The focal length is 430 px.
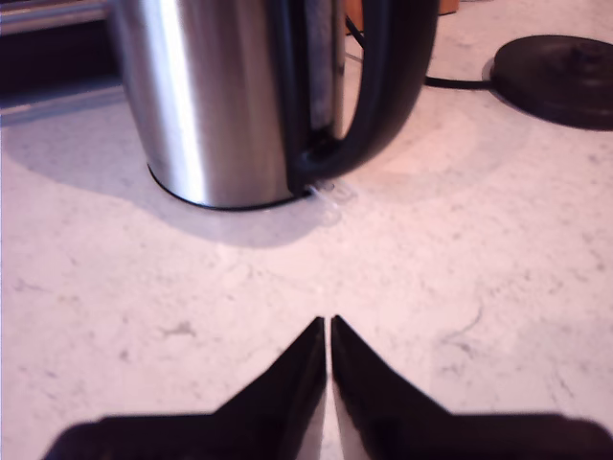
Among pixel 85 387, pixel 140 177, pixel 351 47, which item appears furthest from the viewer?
pixel 351 47

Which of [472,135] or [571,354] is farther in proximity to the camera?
[472,135]

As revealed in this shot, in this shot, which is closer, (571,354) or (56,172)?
(571,354)

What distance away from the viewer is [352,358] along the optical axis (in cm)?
10.1

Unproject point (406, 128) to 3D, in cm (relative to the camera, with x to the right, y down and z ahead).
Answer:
(7.5, -9.3, 36.7)

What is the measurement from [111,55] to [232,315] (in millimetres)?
296

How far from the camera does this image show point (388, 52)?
0.571 feet

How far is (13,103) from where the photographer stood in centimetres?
39.9

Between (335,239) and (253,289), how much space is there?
0.064 metres

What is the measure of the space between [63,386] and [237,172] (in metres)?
0.151

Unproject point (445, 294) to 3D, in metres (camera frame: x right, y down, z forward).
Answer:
(0.075, 0.033, 0.253)

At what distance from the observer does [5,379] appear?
8.72 inches

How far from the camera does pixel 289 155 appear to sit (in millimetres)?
270

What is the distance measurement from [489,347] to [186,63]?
0.719ft

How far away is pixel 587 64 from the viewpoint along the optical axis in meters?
0.386

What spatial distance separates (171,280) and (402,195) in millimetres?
167

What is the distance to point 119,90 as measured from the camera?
41.6cm

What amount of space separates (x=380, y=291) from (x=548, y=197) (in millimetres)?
149

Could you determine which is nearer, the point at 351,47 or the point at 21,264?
the point at 21,264

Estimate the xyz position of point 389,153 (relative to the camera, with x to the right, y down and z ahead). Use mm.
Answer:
(57, -68, 344)

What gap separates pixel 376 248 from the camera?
10.93 inches

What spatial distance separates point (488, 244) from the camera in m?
0.278

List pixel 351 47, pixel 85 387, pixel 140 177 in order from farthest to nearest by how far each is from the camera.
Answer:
pixel 351 47, pixel 140 177, pixel 85 387
